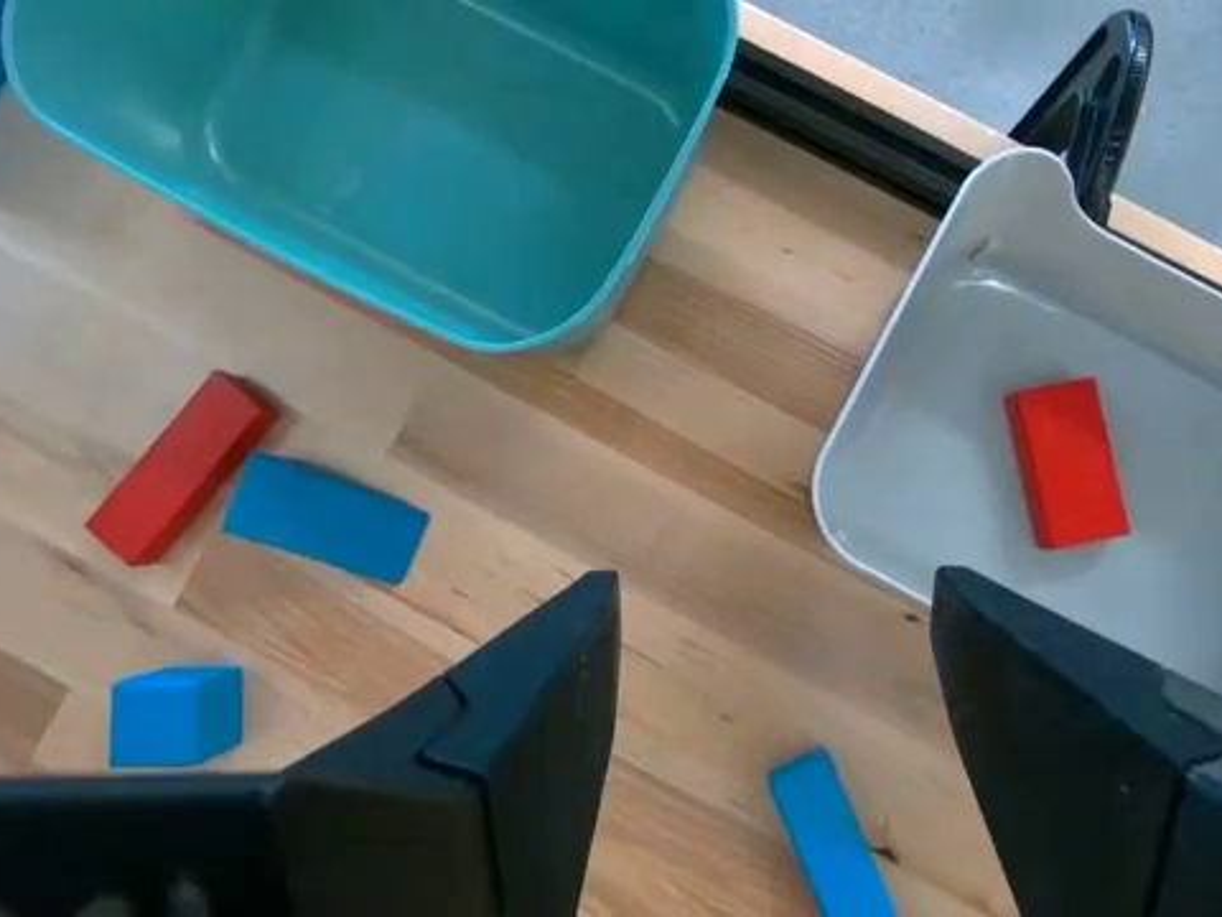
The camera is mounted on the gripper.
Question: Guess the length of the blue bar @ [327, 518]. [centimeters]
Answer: 6.7

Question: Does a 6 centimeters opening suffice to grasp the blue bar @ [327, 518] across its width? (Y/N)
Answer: Y

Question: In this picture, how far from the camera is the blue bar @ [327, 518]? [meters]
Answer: 0.306

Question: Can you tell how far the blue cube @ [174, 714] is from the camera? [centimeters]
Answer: 28.6

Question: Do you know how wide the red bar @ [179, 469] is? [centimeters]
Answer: 2.8

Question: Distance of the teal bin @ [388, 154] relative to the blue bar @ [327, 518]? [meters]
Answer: 0.146

